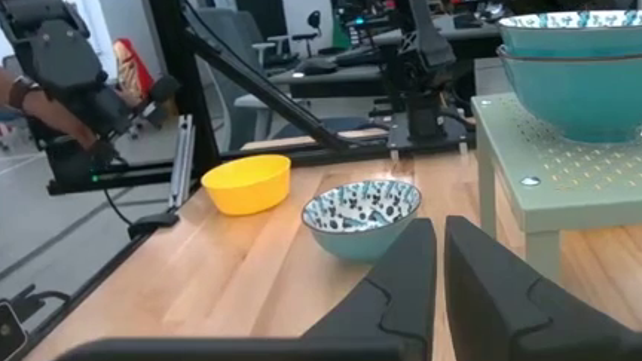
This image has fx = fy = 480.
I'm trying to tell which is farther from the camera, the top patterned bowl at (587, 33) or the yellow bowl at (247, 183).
The yellow bowl lies farther out.

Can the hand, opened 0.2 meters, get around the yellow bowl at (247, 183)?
Yes

